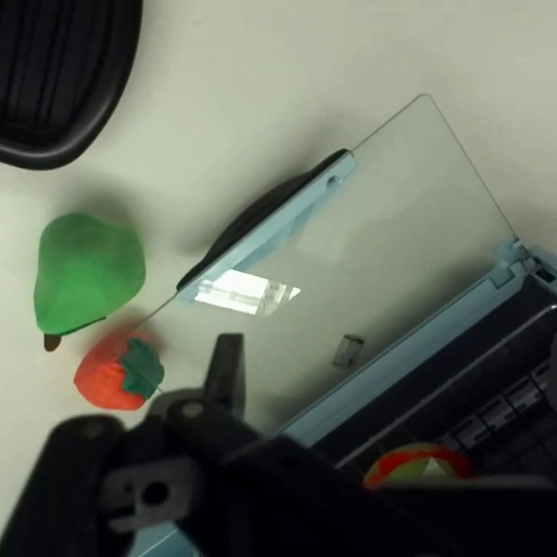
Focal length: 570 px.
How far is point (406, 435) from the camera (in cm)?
38.4
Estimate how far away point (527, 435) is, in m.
0.37
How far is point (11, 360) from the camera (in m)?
0.40
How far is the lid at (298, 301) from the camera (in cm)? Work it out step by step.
Real size ≈ 26.5 cm
Edge pixels: (184, 388), (473, 169)
Size in pixels = √((473 − 184)² + (388 − 169)²) = 363 px
Distance = focal length × real size / size in pixels = 570 × 26.5 / 363 = 41.6 cm
